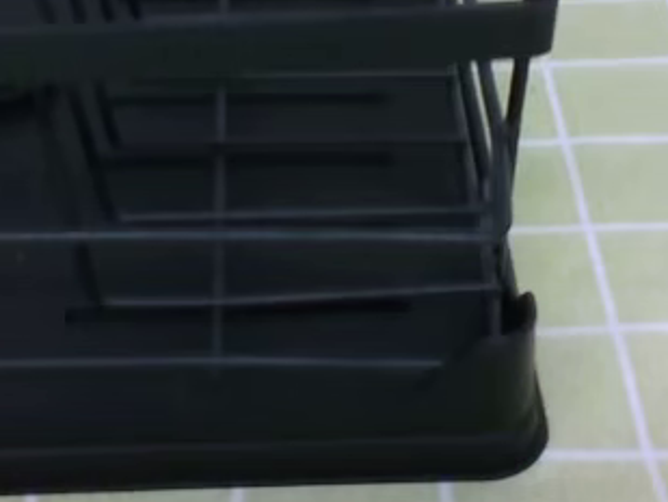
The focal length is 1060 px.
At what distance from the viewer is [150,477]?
296 millimetres

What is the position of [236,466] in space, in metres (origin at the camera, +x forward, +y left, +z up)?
(0.297, 0.027, -0.059)

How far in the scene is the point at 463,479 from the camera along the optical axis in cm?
30.2

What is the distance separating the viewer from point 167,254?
0.348 m

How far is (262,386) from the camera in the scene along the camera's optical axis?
0.292 m

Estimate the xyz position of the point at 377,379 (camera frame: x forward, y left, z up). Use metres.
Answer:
(0.291, -0.011, -0.034)

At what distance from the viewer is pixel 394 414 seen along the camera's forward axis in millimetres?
297

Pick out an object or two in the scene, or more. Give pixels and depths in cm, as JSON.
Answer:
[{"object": "shelf", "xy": [385, 418], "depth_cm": 29.7}]

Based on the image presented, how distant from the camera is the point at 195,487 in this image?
29.7 cm

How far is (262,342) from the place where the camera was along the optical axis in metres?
0.326

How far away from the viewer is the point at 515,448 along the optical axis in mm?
302
